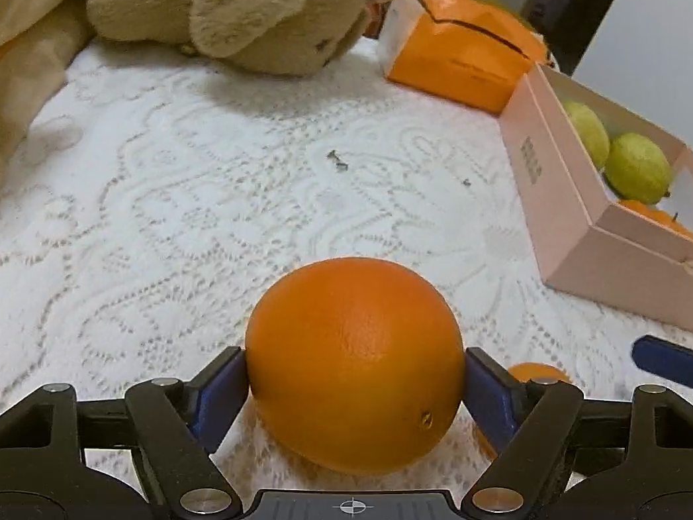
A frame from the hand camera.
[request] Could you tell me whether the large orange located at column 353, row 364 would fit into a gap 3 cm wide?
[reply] nope
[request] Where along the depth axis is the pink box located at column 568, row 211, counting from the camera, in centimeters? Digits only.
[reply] 27.1
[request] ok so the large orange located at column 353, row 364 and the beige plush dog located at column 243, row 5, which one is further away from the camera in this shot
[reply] beige plush dog
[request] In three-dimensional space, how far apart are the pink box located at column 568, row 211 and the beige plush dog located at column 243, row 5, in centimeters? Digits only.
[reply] 22.7
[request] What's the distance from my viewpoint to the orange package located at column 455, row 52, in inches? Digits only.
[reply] 15.1
